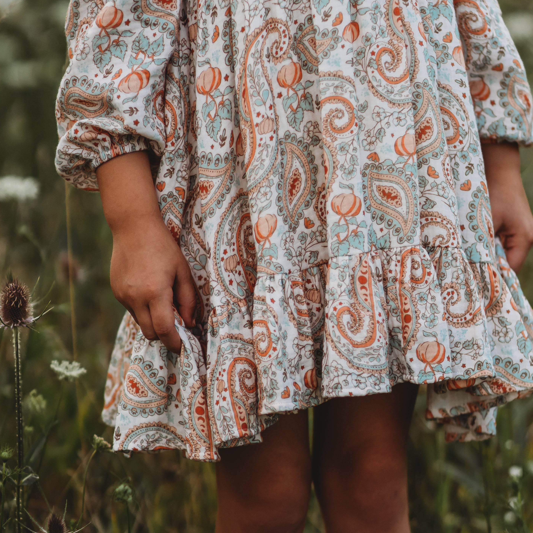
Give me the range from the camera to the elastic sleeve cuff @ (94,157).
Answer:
~0.978 meters
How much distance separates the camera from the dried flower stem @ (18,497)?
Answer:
~0.908 meters
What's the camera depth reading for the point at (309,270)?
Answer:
~0.957 meters
